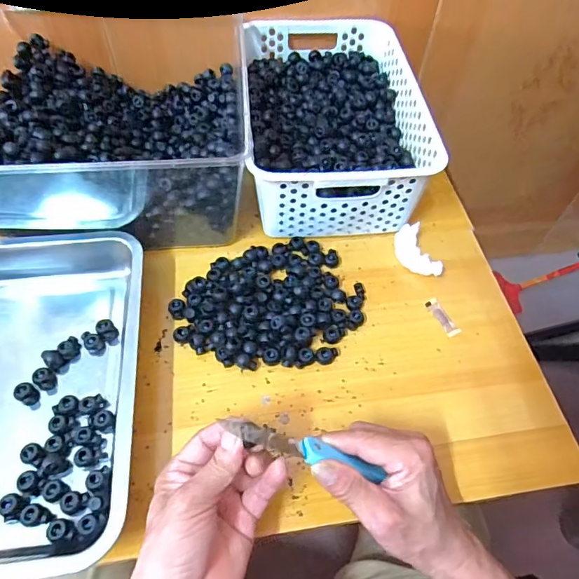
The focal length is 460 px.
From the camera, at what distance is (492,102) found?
0.80 metres

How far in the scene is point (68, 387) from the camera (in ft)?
1.49

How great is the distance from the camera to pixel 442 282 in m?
0.53

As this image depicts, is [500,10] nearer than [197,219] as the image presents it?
No

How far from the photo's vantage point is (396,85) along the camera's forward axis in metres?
0.59

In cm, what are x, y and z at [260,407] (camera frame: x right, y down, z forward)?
(-2.8, 11.2, 44.1)

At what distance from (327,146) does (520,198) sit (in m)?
0.60

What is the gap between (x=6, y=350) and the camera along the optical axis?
1.520ft

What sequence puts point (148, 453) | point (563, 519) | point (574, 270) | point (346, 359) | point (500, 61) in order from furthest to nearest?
point (574, 270) > point (563, 519) > point (500, 61) > point (346, 359) > point (148, 453)

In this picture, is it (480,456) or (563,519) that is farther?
(563,519)

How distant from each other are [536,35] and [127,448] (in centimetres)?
79.7

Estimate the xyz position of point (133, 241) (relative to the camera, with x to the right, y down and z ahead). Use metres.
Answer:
(-0.161, -0.050, 0.479)

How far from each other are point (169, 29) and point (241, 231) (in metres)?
0.33

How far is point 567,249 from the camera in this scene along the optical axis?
1.22m

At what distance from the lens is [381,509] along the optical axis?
1.048 feet

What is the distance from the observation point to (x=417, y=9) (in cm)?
64.1

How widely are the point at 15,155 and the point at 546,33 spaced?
2.470 ft

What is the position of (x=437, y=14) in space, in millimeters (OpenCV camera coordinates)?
(207, -385, 648)

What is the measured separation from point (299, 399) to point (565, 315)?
0.97m

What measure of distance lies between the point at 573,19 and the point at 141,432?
817 mm

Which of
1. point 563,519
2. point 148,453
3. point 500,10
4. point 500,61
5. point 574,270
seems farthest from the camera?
point 574,270

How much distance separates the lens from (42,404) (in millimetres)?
440

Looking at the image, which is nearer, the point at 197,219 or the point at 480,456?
the point at 480,456
